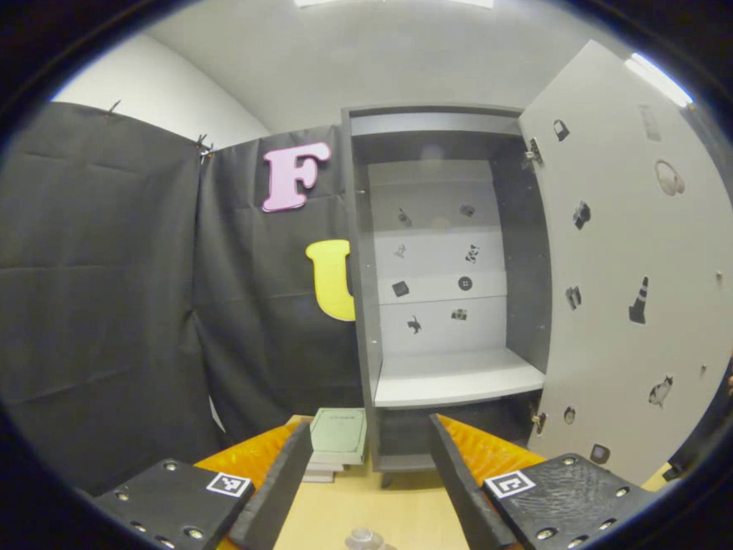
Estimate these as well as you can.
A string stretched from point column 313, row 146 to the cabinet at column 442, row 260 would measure 32 inches.
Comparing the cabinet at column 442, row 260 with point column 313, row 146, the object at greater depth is point column 313, row 146.
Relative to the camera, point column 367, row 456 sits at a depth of 26 inches.
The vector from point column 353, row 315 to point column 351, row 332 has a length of 3 inches.
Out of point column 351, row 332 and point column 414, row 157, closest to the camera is point column 414, row 157.
